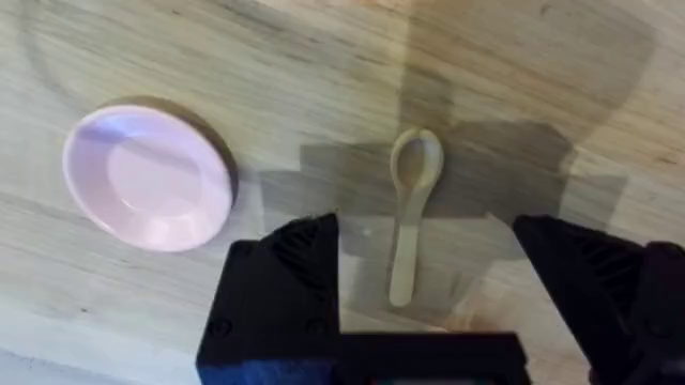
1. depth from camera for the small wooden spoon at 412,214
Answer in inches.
8.1 in
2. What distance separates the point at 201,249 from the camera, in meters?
0.222 m
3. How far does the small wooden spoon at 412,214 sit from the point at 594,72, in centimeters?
10.3 cm
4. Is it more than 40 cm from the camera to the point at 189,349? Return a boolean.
False
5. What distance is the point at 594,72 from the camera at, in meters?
0.169 m
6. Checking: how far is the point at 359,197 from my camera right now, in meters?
0.203 m
